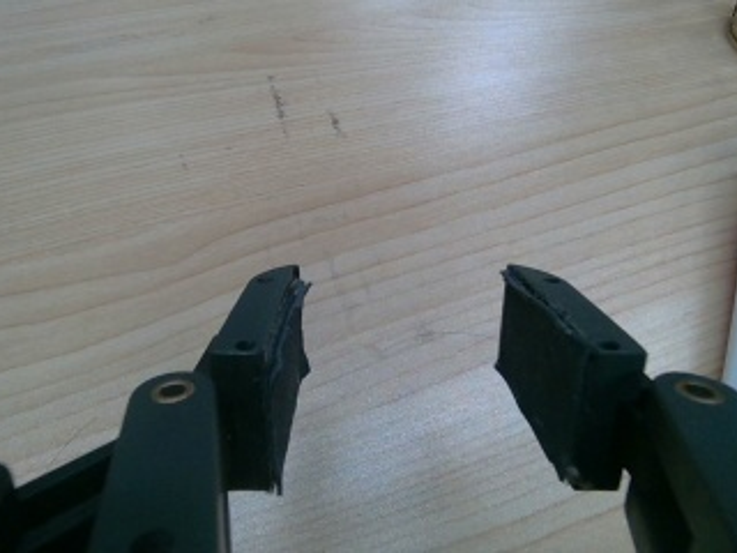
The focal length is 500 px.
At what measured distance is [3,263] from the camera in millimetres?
168

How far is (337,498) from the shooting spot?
5.17 inches

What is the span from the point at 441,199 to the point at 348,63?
0.09 metres

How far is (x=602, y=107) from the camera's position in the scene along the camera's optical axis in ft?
0.72

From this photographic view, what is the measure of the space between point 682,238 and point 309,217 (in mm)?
134

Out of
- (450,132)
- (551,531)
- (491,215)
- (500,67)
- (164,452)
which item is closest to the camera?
(164,452)

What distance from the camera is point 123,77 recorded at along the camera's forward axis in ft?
0.73

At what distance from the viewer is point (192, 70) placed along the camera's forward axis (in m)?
0.23

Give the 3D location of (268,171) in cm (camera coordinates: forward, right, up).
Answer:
(19.4, -3.9, 4.1)

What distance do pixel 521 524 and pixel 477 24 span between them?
0.22 metres

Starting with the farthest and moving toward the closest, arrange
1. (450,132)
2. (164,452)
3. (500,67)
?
(500,67) > (450,132) > (164,452)

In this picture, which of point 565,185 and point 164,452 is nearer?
point 164,452

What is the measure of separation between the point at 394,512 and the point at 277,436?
0.07 metres

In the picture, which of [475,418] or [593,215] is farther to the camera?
[593,215]

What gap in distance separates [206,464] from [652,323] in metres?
0.15

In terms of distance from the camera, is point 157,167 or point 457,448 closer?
point 457,448

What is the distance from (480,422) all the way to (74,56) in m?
0.24

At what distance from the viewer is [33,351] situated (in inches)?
5.97

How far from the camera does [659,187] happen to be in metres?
0.19

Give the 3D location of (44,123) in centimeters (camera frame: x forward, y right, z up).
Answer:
(20.6, -13.8, 6.5)

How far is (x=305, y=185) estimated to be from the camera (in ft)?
0.62

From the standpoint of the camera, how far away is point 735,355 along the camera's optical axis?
145mm

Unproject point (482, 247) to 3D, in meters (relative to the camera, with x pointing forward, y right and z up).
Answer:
(0.177, 0.040, 0.010)
